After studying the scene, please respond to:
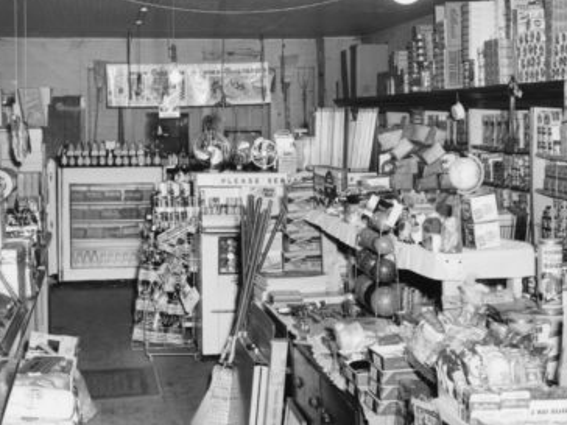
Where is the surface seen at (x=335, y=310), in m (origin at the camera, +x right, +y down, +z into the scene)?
(0.36, 0.68, 6.84)

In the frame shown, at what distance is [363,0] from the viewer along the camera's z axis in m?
11.1

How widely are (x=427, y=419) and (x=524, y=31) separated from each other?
17.9 feet

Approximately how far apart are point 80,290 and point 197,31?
4.27m

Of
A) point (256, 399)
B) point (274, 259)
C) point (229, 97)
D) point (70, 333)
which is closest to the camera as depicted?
point (256, 399)

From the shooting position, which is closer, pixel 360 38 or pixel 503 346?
pixel 503 346

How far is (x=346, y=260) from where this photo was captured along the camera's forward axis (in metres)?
7.89

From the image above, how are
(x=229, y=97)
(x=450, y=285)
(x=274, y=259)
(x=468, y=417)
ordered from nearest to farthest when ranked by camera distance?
(x=468, y=417) → (x=450, y=285) → (x=274, y=259) → (x=229, y=97)

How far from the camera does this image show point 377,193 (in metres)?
6.35

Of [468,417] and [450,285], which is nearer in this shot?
[468,417]

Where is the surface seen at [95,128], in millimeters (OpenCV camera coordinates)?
(-3001, -1348, 15942)

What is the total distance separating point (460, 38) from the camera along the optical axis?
984 cm

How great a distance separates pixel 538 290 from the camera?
501 centimetres

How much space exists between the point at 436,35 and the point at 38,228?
14.9ft

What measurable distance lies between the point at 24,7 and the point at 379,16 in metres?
4.50

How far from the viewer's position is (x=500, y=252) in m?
4.94

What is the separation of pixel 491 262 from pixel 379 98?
7.81 metres

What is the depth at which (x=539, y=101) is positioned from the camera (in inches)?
333

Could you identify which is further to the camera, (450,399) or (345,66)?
(345,66)

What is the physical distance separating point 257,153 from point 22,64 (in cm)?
704

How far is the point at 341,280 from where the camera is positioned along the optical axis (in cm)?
790

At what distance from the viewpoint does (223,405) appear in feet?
24.3

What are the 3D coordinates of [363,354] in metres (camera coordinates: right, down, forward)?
(0.42, 0.75, 5.22)
